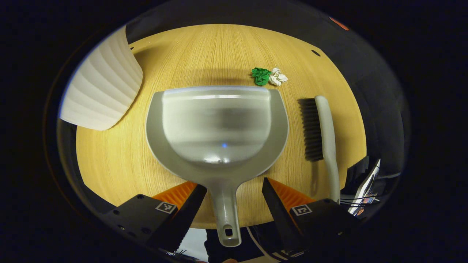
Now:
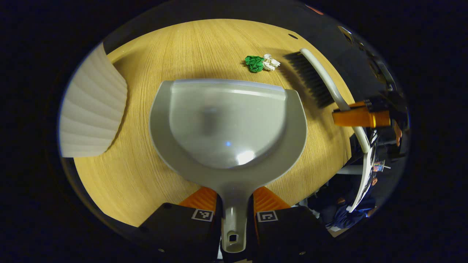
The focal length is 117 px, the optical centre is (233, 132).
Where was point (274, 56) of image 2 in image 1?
[286, 71]
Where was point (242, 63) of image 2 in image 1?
[250, 74]
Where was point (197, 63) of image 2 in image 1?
[207, 68]
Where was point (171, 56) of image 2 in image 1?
[187, 57]
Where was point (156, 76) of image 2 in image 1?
[169, 74]
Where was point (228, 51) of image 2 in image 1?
[240, 61]
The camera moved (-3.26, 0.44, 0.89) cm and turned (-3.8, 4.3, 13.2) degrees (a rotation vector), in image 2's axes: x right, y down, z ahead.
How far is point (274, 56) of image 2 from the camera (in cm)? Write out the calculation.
In image 1: (286, 71)
Lens distortion: too large to triangulate
Estimated depth: about 22.0 cm
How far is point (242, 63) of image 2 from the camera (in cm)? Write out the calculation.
In image 1: (250, 74)
Lens distortion: too large to triangulate
Estimated depth: about 19.7 cm
